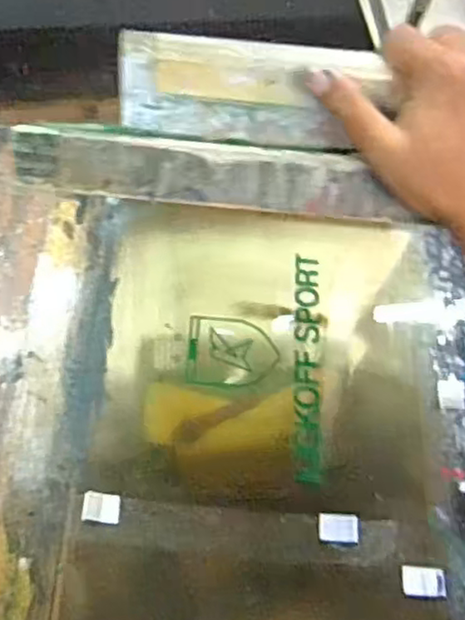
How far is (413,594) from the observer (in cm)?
70.1

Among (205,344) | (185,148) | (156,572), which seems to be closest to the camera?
(185,148)

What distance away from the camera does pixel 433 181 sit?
393 mm

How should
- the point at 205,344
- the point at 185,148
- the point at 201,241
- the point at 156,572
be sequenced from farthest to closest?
the point at 201,241, the point at 205,344, the point at 156,572, the point at 185,148

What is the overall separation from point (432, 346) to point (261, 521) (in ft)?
0.988

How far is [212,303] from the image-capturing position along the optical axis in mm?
966

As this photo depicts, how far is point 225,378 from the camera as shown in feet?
2.596

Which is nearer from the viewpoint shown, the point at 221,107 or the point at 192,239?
the point at 221,107

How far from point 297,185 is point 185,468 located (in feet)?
1.372

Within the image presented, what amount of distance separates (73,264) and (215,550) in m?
0.390

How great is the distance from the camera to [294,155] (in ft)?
1.381

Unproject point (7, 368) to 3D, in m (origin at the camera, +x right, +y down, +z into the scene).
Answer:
(-0.267, 0.070, 0.767)

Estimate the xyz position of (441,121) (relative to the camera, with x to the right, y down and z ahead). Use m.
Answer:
(0.117, -0.106, 0.391)

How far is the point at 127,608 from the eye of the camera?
2.218 ft

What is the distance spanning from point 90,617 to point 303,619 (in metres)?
0.224

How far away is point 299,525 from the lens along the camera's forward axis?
2.392 feet

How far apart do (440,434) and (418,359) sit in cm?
9.5

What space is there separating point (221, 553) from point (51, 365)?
0.952 feet

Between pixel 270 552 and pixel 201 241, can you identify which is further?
pixel 201 241

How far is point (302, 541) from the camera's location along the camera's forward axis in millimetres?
723

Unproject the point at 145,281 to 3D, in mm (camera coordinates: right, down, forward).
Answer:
(-129, -40, 963)

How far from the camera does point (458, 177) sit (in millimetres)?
392

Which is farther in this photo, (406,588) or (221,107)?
(406,588)
